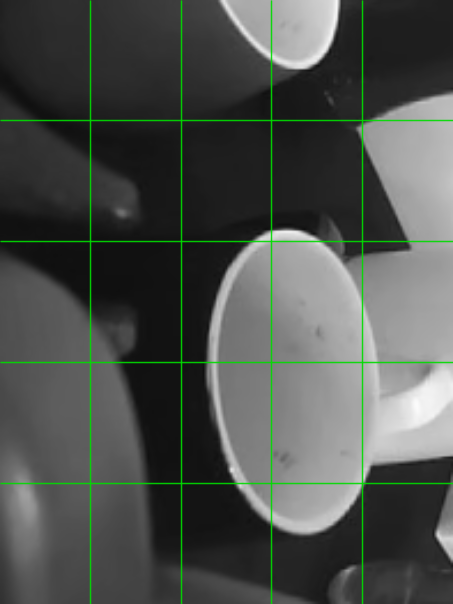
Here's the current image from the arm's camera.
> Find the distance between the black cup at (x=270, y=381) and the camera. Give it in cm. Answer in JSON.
{"result_cm": 29.9}
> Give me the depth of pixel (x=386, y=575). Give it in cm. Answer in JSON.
{"result_cm": 39.7}
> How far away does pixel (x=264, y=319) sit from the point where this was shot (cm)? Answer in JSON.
{"result_cm": 29.5}
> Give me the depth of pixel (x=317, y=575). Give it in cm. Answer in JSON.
{"result_cm": 40.1}
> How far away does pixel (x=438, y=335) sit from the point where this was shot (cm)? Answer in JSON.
{"result_cm": 35.9}
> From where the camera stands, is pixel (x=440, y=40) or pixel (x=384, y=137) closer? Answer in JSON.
{"result": "pixel (x=440, y=40)"}
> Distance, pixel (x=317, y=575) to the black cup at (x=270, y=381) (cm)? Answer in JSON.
{"result_cm": 13.6}
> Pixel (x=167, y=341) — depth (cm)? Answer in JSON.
{"result_cm": 23.6}
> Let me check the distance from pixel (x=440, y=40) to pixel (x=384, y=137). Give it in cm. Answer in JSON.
{"result_cm": 11.1}
